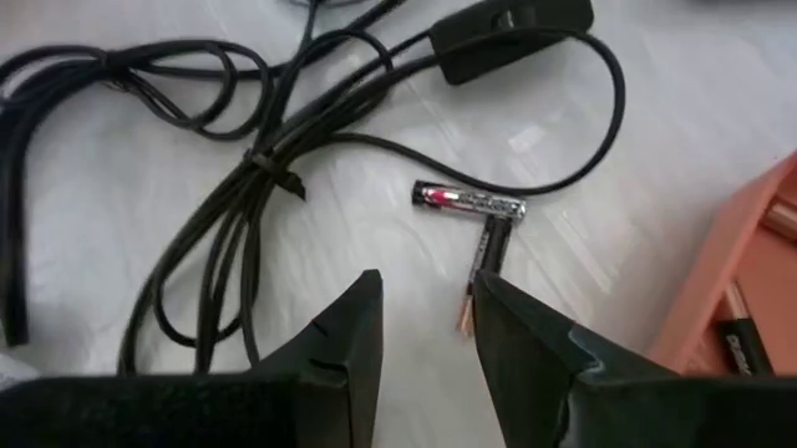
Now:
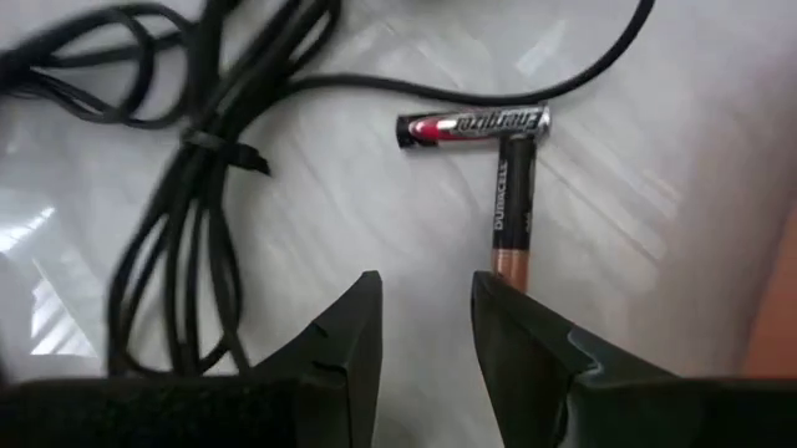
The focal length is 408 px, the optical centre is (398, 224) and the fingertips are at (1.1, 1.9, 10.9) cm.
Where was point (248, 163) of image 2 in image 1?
[291, 187]
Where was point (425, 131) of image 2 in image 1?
[434, 196]
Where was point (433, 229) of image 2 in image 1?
[424, 270]
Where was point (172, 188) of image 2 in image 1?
[227, 193]
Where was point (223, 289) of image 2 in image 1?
[245, 279]
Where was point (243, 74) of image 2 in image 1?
[309, 118]
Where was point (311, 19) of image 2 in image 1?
[374, 88]
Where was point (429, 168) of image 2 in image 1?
[430, 224]
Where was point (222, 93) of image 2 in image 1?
[286, 130]
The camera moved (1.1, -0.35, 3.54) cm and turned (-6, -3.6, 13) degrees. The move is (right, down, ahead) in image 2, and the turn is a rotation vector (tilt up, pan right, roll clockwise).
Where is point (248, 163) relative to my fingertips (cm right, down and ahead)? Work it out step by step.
Match in image 1: (291, 187)
Lens distortion: small
Without the rotation = (291, 187) rotated by (6, 3.6, -13) degrees = (306, 167)
Shift in x = 306 − 248 = 58 px
Pixels from centre = 306 − 398 = -92 px
Depth = (focal length × move right − pixels from centre × move ahead) / shift = (408 × 1.1 − (-92) × 3.54) / 58 = (448.8 − (-325.68)) / 58 = 774.48 / 58 = 13.4 cm
Right of the camera = (x − centre x) × depth / focal length = (248 − 398) × 13.4 / 408 = -4.9 cm
Down from the camera = (y − centre y) × depth / focal length = (163 − 224) × 13.4 / 408 = -2.0 cm
From the fingertips = (right, down, depth) − fingertips = (-4.9, -2.0, 13.4) − (1.1, 1.9, 10.9) = (-6.0, -3.9, 2.5) cm
Between the fingers? no
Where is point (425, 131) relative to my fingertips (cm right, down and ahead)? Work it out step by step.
Match in image 1: (434, 196)
Lens distortion: small
Without the rotation = (434, 196) rotated by (6, 3.6, -13) degrees = (448, 142)
Shift in x = 448 − 425 = 23 px
Pixels from centre = 448 − 398 = 50 px
Depth = (focal length × move right − pixels from centre × move ahead) / shift = (408 × 1.1 − 50 × 3.54) / 23 = (448.8 − 177) / 23 = 271.8 / 23 = 11.8 cm
Right of the camera = (x − centre x) × depth / focal length = (425 − 398) × 11.8 / 408 = 0.8 cm
Down from the camera = (y − centre y) × depth / focal length = (131 − 224) × 11.8 / 408 = -2.7 cm
From the fingertips = (right, down, depth) − fingertips = (0.8, -2.7, 11.8) − (1.1, 1.9, 10.9) = (-0.3, -4.6, 0.9) cm
Between the fingers? no
